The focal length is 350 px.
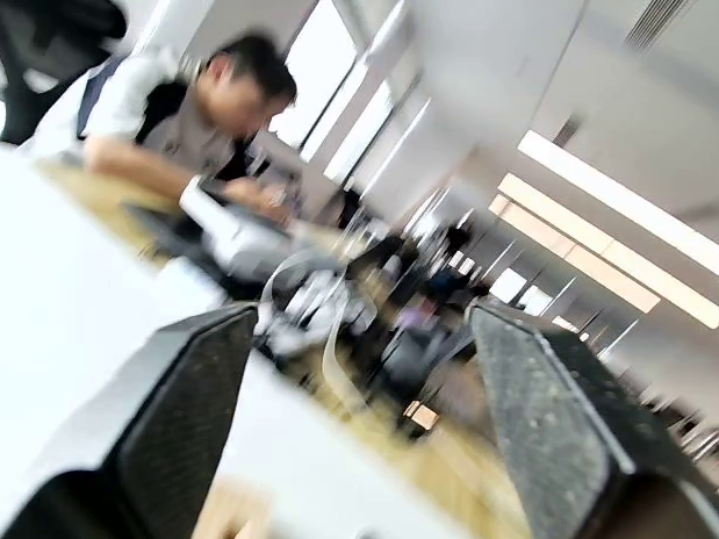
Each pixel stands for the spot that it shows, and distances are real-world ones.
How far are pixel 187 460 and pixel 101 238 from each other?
543 millimetres

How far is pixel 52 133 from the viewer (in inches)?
33.79

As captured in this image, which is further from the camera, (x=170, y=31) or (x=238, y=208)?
(x=170, y=31)

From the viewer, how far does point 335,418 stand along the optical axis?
46.6 cm

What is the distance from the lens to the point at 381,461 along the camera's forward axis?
1.460ft

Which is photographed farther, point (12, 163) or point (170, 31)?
point (170, 31)

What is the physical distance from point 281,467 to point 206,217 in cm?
43.3

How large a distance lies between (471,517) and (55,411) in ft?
1.58

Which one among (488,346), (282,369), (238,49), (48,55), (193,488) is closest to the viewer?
(193,488)

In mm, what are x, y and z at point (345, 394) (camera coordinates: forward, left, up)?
(533, 22, -193)

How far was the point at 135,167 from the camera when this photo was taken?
751 mm

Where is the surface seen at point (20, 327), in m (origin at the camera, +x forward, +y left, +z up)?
(0.303, 0.292, -0.050)

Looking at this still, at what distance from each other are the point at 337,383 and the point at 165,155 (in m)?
0.79

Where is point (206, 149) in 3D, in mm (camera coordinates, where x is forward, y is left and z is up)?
(1042, 439, 343)

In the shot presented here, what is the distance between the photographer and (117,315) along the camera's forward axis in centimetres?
38.2

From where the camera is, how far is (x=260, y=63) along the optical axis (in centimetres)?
90.2

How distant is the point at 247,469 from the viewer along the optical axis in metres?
0.31

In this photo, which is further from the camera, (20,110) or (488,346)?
(20,110)

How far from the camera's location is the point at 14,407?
24.5cm

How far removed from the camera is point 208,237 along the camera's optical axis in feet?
1.99

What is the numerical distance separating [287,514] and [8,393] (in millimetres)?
229

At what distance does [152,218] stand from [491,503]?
0.72m

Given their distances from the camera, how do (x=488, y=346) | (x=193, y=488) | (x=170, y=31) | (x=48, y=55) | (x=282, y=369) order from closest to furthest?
(x=193, y=488) → (x=488, y=346) → (x=282, y=369) → (x=48, y=55) → (x=170, y=31)
